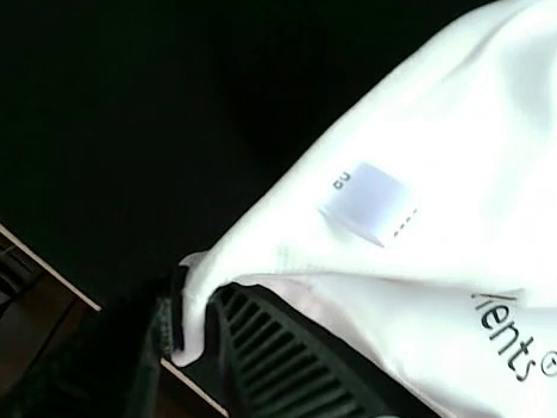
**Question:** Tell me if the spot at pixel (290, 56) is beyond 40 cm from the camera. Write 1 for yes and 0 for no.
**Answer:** 0

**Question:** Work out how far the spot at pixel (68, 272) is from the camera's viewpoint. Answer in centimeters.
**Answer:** 22.1 cm

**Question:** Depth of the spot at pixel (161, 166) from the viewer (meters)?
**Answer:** 0.201 m

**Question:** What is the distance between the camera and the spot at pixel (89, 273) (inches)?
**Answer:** 8.7 in

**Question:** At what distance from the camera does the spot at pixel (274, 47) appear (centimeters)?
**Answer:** 18.3 cm

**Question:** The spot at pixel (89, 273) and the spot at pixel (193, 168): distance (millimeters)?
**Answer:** 66 mm

